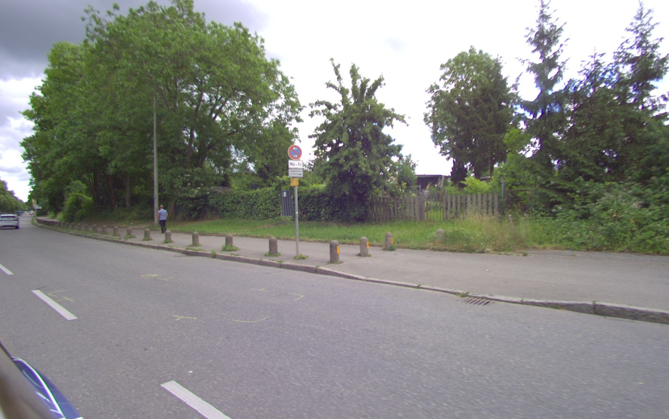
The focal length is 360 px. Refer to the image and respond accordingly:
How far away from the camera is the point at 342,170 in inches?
701

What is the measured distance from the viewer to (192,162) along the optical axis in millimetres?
29520

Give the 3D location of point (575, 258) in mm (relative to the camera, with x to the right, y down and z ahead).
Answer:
(6147, 1226, 9268)

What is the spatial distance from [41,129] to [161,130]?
50.3 feet

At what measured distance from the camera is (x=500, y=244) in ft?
34.7

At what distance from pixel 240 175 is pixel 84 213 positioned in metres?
25.3

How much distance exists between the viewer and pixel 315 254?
11.4 m

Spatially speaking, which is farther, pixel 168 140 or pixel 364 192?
pixel 168 140

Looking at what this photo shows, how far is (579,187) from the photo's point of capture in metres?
13.1

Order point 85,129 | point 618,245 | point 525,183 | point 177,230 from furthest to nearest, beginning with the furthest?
1. point 85,129
2. point 177,230
3. point 525,183
4. point 618,245

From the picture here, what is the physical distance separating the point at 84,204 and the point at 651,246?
171 feet

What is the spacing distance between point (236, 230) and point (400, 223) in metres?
9.51

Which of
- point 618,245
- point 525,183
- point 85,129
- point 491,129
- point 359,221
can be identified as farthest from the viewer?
point 85,129

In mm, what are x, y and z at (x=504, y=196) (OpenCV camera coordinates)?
(7582, -565, 16169)

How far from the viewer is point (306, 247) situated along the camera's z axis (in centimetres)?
1341

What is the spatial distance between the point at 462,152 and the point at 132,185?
113 feet

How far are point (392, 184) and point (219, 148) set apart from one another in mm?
18121

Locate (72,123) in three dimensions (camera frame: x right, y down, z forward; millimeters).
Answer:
(-21189, -6760, 29149)

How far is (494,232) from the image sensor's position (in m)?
11.6

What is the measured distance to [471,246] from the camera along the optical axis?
10508 mm

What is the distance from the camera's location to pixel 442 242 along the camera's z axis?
11355 mm

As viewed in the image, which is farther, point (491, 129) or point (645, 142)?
point (491, 129)

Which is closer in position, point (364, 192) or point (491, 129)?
point (364, 192)
